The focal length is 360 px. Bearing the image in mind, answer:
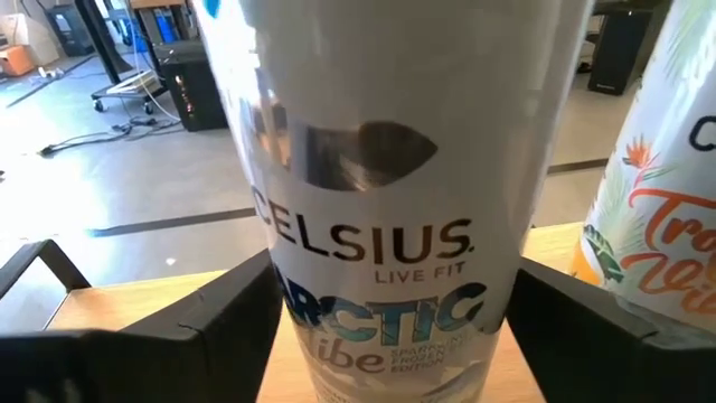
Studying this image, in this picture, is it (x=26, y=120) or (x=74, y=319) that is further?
(x=26, y=120)

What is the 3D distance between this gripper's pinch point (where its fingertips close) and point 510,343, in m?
0.073

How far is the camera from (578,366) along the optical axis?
0.237ft

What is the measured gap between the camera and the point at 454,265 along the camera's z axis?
67 millimetres

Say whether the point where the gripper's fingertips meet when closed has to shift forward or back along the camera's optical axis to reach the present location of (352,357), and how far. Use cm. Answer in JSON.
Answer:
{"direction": "back", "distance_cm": 2.8}

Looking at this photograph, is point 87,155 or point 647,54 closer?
point 87,155

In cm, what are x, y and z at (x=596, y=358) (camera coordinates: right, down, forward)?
(4.3, 3.0, 6.7)

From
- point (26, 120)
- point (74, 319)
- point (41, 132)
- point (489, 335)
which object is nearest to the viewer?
point (489, 335)

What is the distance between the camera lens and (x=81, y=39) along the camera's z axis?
4.308 meters

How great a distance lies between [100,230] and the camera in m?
1.810

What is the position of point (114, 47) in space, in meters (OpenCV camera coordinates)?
(-2.247, -1.373, 3.212)

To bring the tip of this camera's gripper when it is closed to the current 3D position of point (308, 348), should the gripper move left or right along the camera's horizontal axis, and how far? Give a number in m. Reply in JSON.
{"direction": "left", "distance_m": 0.025}

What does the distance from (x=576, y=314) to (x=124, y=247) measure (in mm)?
2017

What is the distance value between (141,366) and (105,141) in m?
3.162

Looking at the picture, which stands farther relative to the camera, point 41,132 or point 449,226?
point 41,132

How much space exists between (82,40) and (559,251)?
18.906ft

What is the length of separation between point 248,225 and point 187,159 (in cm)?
88.1

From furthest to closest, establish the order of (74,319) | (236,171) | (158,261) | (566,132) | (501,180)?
(566,132) > (236,171) > (158,261) > (74,319) > (501,180)

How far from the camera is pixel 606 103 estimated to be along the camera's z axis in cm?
269.3

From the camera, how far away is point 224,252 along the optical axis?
163.5 cm

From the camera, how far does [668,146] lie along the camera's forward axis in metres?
0.082

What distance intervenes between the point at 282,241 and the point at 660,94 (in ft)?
0.302

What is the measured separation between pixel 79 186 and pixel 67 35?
340.4 cm

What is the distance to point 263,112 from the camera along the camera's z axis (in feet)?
0.181

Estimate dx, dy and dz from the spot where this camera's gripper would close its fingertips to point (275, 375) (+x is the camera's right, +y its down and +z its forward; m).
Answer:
(-0.045, 0.049, 0.030)

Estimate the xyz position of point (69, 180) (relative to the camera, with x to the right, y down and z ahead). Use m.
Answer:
(-1.803, -0.122, 2.187)

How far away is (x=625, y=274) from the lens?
10.0 cm
